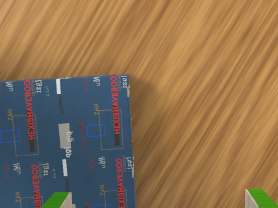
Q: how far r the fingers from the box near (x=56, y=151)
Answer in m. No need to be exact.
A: 0.08 meters away.
